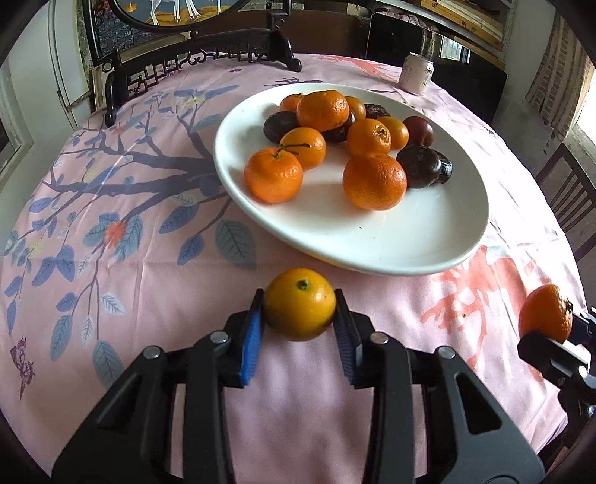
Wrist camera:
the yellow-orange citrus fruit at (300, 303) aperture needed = 3.3 centimeters
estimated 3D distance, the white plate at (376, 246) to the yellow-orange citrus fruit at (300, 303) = 7.9 centimeters
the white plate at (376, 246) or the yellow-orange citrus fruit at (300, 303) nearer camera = the yellow-orange citrus fruit
